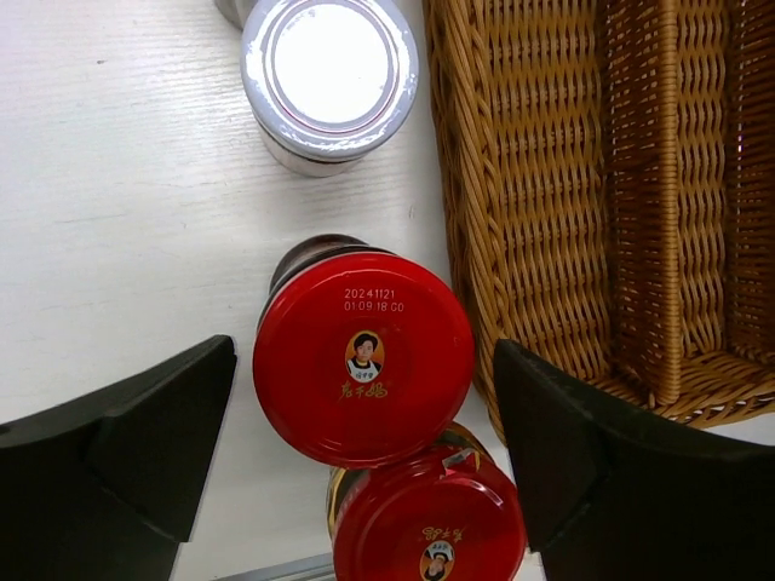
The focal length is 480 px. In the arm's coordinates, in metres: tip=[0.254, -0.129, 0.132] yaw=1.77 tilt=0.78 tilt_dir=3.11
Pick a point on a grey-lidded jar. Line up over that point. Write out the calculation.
Grey-lidded jar: pixel (328, 67)
Spot straight below the gripper: (361, 348)
Error right in the picture ≈ -0.006 m
Error up in the picture ≈ 0.091 m
Picture right, in the arm's axes = (cos(yaw), sin(yaw)) = (cos(1.77), sin(1.77)) = (-0.198, 0.980)
Picture up, in the arm's axes = (-sin(yaw), cos(yaw)) = (-0.980, -0.198)
Move = error right × picture right + error up × picture up = -0.006 × (-0.198, 0.980) + 0.091 × (-0.980, -0.198) = (-0.088, -0.024) m
New position = tip + move = (0.254, -0.129) + (-0.088, -0.024) = (0.166, -0.153) m
Distance to move = √((-0.088)² + (-0.024)²) = 0.091 m
Lined up before moving (within 0.02 m)? 0.091 ≥ 0.02, so no
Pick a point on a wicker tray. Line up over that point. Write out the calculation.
Wicker tray: pixel (545, 182)
Spot straight below the gripper: (361, 348)
Error right in the picture ≈ 0.126 m
Error up in the picture ≈ 0.064 m
Picture right, in the arm's axes = (cos(yaw), sin(yaw)) = (cos(1.77), sin(1.77)) = (-0.198, 0.980)
Picture up, in the arm's axes = (-sin(yaw), cos(yaw)) = (-0.980, -0.198)
Move = error right × picture right + error up × picture up = 0.126 × (-0.198, 0.980) + 0.064 × (-0.980, -0.198) = (-0.088, 0.111) m
New position = tip + move = (0.254, -0.129) + (-0.088, 0.111) = (0.166, -0.018) m
Distance to move = √((-0.088)² + 0.111²) = 0.142 m
Lined up before moving (within 0.02 m)? 0.142 ≥ 0.02, so no
